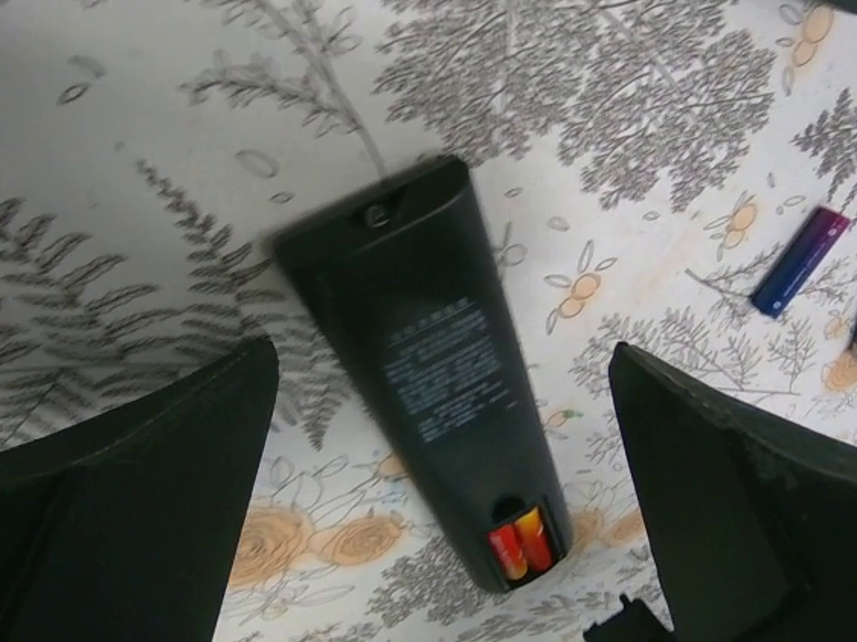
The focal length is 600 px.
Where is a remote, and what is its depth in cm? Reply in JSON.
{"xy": [432, 357], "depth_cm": 15.1}
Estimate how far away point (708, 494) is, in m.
0.094
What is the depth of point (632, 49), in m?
0.144
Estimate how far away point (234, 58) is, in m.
0.111
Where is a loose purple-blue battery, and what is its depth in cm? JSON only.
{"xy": [801, 261], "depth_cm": 21.0}
